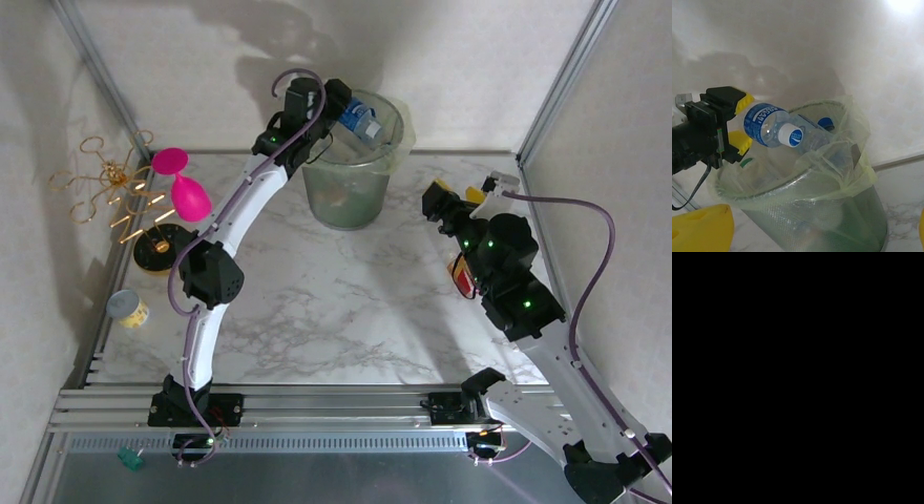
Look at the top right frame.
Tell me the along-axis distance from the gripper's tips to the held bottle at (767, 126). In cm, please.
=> roughly 25.2 cm
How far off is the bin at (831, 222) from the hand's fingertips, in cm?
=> roughly 30.0 cm
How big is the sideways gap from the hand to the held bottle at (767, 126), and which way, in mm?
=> left by 88 mm
